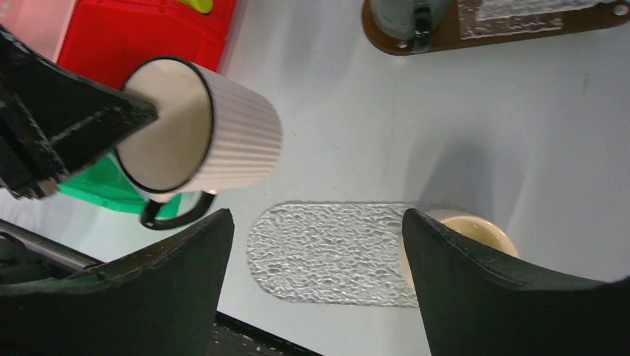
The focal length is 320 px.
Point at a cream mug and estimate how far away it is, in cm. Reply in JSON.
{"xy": [206, 150], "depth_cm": 18.6}
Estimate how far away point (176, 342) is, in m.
0.09
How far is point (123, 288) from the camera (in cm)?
6.7
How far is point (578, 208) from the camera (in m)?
0.34
